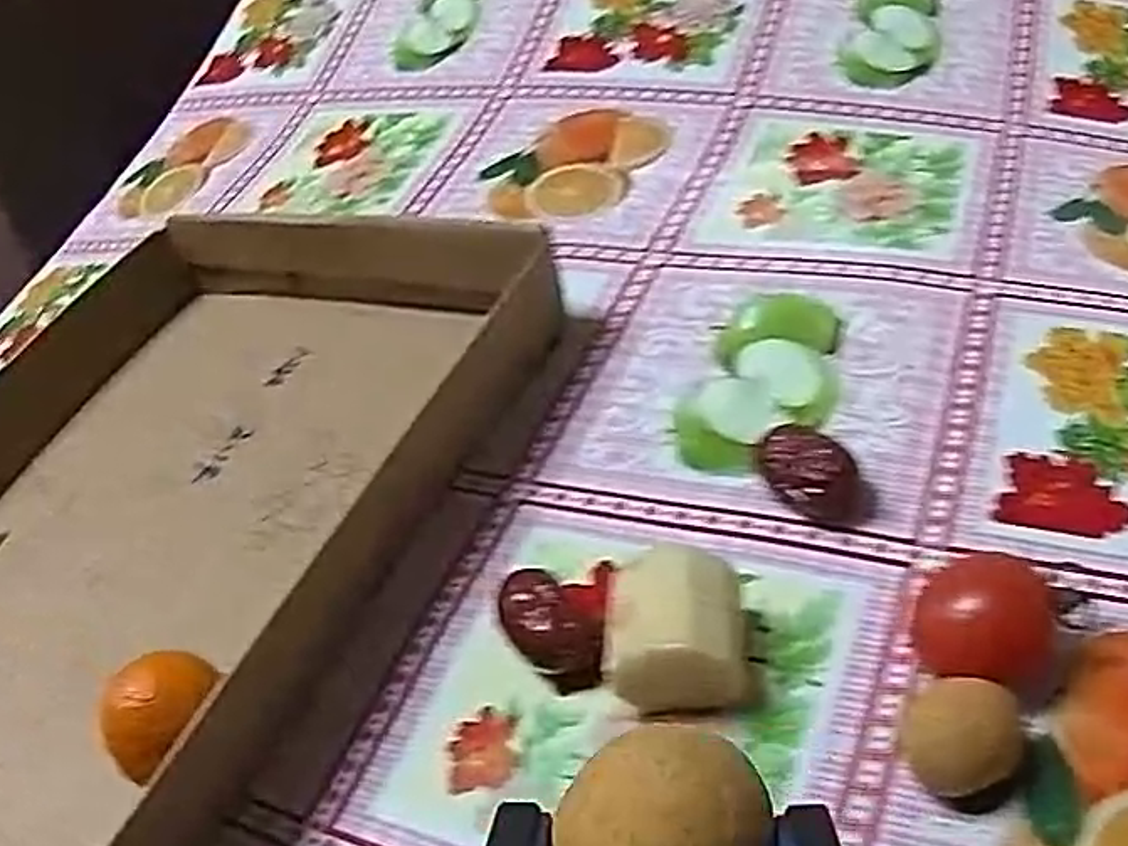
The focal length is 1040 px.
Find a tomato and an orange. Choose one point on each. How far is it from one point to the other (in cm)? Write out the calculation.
Tomato: pixel (985, 614), depth ≈ 22.1 cm
Orange: pixel (155, 690), depth ≈ 22.8 cm
Difference in the image plane ≈ 19.4 cm
Depth difference = 22.8 - 22.1 = 0.7 cm
Distance = √(difference in the image plane² + depth difference²) = √(19.4² + 0.7²) = 19.4 cm
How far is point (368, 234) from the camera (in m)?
0.367
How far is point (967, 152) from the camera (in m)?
0.393
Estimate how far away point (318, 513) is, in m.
0.309
